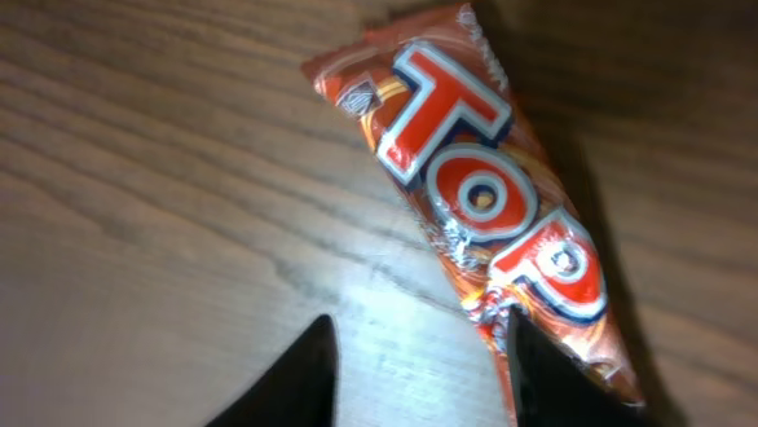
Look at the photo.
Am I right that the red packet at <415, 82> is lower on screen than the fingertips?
No.
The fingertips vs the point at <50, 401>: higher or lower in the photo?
The fingertips are higher in the photo.
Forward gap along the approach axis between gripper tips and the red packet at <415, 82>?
Close to 0.039m.
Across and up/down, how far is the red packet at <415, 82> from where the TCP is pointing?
Move 0.001m to the right and 0.052m up to align with the red packet at <415, 82>.
